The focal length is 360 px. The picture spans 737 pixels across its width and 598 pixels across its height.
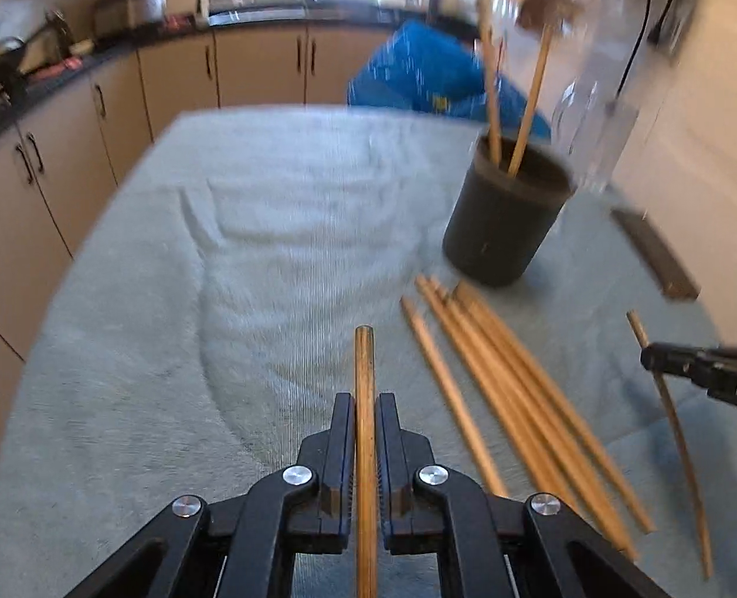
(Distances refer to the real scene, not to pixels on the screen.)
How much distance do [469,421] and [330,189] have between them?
246 millimetres

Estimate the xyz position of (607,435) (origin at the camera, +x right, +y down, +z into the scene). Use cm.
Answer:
(16.7, 9.4, 19.9)

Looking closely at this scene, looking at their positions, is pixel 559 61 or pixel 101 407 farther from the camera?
pixel 559 61

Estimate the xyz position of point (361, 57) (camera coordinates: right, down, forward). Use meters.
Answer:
(-0.025, -0.935, 1.170)

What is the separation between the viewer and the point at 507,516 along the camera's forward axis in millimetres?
64

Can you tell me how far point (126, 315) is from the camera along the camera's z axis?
215mm

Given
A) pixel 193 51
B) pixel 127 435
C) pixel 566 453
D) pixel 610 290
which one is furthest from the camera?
pixel 193 51

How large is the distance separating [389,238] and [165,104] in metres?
1.478

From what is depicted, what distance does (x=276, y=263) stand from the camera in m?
0.265

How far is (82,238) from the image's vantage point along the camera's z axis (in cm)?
90.8

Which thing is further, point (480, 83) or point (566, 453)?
point (480, 83)

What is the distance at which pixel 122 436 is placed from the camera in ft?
0.529

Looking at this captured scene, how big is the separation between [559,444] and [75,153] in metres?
1.336

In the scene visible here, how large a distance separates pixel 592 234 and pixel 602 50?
596mm

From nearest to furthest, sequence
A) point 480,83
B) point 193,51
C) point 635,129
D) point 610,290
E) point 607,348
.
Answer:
point 607,348 → point 610,290 → point 635,129 → point 480,83 → point 193,51

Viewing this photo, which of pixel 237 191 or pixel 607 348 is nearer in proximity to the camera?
pixel 607 348

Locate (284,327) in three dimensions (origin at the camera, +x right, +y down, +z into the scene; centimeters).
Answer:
(-5.4, 1.8, 22.8)

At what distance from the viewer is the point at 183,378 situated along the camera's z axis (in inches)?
7.61

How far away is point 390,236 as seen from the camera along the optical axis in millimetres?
301

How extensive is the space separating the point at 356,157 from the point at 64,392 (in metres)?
0.364

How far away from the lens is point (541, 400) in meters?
0.210

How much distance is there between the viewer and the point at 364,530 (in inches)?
3.81

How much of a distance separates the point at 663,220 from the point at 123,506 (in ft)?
2.606
